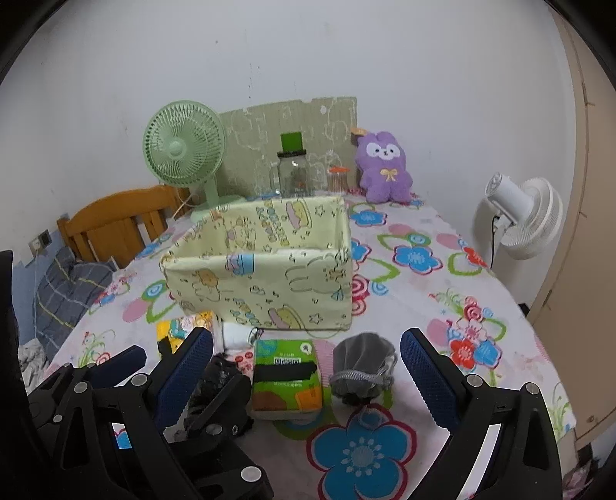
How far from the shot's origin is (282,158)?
1.755 feet

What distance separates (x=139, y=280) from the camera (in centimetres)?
37.5

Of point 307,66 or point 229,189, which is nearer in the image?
point 307,66

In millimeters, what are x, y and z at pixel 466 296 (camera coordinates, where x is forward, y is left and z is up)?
(259, -211, -44)

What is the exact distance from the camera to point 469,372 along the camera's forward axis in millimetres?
173

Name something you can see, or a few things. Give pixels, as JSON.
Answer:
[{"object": "standing white fan", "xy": [528, 215]}]

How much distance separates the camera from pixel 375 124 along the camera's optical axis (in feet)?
1.912

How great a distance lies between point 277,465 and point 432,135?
81.8 centimetres

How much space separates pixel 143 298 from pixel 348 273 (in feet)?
1.112

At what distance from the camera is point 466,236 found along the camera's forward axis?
0.747 m

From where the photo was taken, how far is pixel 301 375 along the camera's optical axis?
18.2cm

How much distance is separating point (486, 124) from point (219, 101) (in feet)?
2.848

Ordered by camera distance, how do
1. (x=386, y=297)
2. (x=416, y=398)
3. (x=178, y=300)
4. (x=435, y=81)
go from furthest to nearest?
1. (x=435, y=81)
2. (x=386, y=297)
3. (x=178, y=300)
4. (x=416, y=398)

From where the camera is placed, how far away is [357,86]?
0.524 metres

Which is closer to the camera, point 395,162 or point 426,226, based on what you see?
point 426,226

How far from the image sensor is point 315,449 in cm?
14.3

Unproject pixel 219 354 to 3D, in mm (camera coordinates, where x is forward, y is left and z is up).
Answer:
(209, 85, -88)
